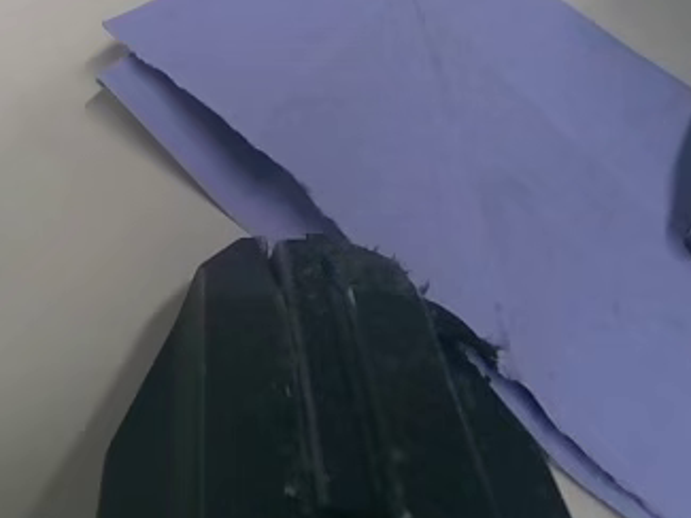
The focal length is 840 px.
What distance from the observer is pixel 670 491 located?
0.102 m

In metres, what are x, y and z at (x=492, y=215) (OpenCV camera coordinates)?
(0.019, -0.006, 0.113)

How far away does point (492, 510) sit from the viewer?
0.062 m

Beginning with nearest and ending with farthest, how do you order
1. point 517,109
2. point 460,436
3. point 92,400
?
1. point 460,436
2. point 92,400
3. point 517,109

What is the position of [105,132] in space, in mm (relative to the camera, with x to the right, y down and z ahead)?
(-31, -16, 106)

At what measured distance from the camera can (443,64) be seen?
0.407ft

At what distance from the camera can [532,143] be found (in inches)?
4.77

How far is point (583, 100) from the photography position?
0.129 m

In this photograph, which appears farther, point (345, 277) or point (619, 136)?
point (619, 136)

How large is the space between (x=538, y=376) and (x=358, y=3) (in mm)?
61

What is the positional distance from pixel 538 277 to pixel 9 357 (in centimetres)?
6.6

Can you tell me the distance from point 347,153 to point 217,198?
1.9 cm

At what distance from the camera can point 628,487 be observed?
0.100 metres

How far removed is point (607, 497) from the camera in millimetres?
100

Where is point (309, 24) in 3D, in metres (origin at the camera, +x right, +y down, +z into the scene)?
(-0.005, -0.034, 0.121)

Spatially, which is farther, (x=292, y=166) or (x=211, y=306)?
(x=292, y=166)

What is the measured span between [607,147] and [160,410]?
0.085 meters

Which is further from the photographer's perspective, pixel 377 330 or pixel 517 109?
pixel 517 109

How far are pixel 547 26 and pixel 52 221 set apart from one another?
8.3 centimetres

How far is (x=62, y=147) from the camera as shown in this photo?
0.104 meters

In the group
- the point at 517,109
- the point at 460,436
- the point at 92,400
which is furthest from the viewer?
the point at 517,109

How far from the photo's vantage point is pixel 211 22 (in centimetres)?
11.5

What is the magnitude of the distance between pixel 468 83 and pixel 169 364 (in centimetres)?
7.2
